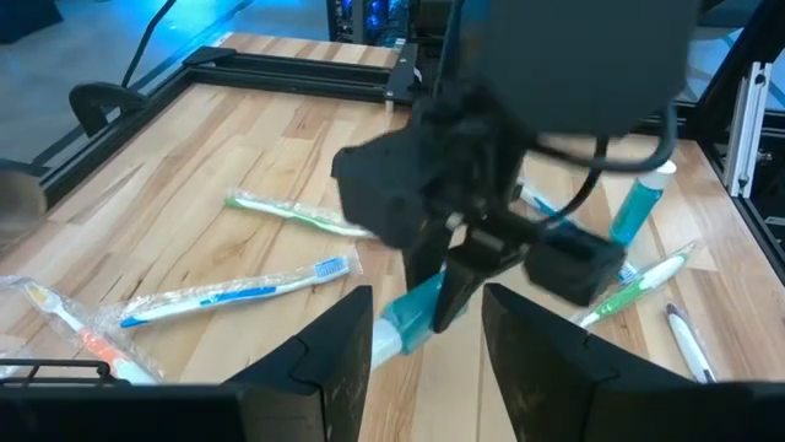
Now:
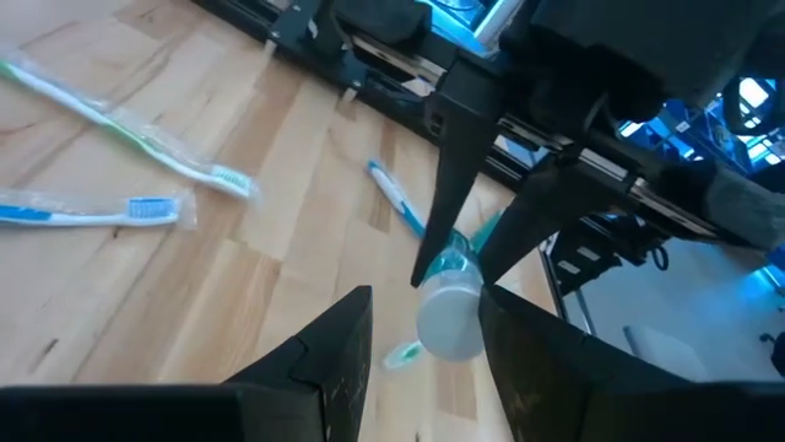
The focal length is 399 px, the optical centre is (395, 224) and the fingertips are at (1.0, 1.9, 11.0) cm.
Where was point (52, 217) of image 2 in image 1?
[276, 289]
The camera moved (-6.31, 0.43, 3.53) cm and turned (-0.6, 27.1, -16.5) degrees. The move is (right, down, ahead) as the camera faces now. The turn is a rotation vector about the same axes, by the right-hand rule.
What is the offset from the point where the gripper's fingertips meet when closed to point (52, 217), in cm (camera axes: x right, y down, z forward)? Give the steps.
Match in image 1: (276, 289)
Lens distortion: too large to triangulate
Depth by eye: about 22.0 cm
Right of the camera: about -19.2 cm
Down from the camera: about -0.4 cm
Offset = (right, down, depth) - fingertips = (-19.2, -0.4, 22.0) - (1.0, 1.9, 11.0) = (-20.2, -2.3, 11.0) cm
Between the fingers? no
